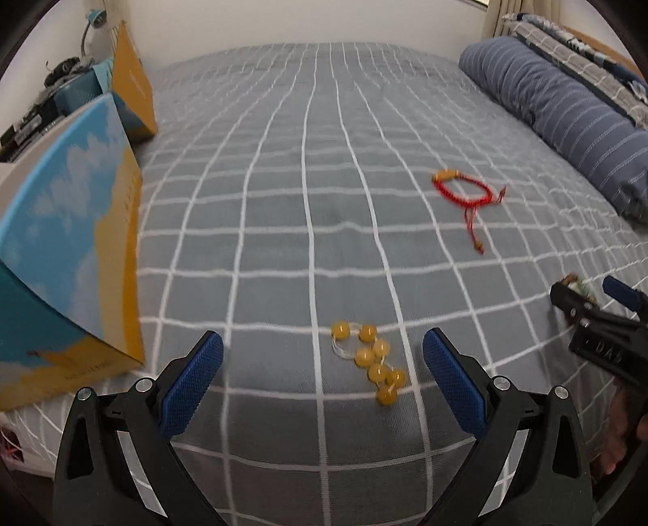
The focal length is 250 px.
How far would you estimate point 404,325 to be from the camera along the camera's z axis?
0.135 m

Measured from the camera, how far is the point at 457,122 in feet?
1.149

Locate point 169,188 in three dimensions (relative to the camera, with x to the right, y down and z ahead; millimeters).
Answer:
(-151, -76, 206)

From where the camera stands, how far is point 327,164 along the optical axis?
22.0cm

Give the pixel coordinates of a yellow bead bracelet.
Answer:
[371, 361]

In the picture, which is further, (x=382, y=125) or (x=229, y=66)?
(x=229, y=66)

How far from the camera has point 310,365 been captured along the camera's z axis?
0.397 ft

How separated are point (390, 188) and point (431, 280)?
0.296ft

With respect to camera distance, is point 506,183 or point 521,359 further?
point 506,183

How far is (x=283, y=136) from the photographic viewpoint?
26.9cm

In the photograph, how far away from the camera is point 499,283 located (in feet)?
0.490

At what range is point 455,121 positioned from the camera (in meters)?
0.353

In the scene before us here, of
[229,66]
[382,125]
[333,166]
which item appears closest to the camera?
[333,166]

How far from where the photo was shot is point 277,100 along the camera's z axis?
380 millimetres

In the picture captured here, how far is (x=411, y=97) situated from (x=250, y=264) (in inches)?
20.71

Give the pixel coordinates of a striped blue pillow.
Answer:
(567,109)

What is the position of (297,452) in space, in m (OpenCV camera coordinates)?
(-0.012, 0.088, 0.092)

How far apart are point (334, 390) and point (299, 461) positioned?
0.137ft

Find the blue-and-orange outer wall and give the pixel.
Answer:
(77,259)

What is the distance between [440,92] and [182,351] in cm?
77.0

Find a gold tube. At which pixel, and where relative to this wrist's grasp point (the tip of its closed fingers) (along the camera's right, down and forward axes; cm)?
(446, 175), offset (12.3, -12.3, 8.2)
